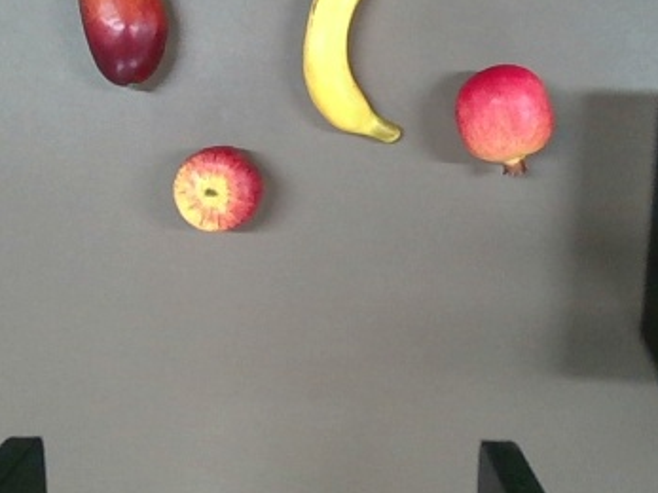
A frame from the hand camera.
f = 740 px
Query: The point at (382, 143) — depth in centimetres?
Result: 63.3
Query: Checking: how far is the point at (114, 91) from my camera right now in centimetres?
Result: 63.0
Query: camera to the point at (524, 95) distance pls
I need it in centimetres.
Result: 55.9
Query: In this picture, how far from the camera is the point at (65, 99) in centimetres?
Result: 63.1
Query: Estimate the camera's range to the point at (586, 478). I need it in centimetres.
Result: 68.6
Query: From the camera, how far is the point at (239, 14) in centimetres?
Result: 61.6
